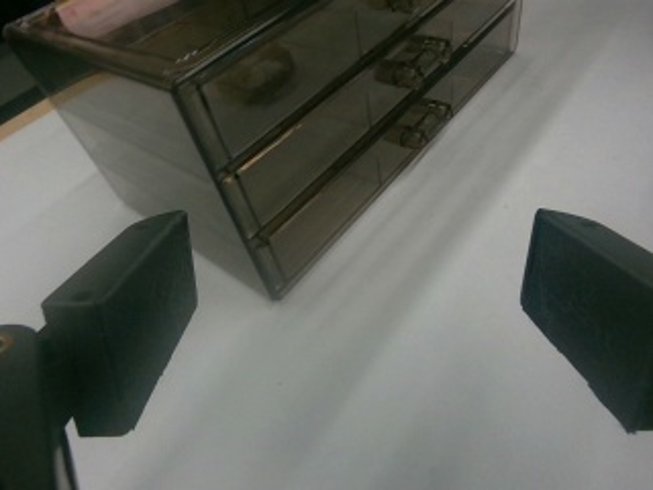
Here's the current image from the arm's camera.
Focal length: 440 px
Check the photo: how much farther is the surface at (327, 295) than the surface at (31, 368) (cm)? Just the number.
12.9
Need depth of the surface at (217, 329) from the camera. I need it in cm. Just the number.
18.9
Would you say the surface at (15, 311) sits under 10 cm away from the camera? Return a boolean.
False
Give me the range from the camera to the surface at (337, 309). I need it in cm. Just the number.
18.6
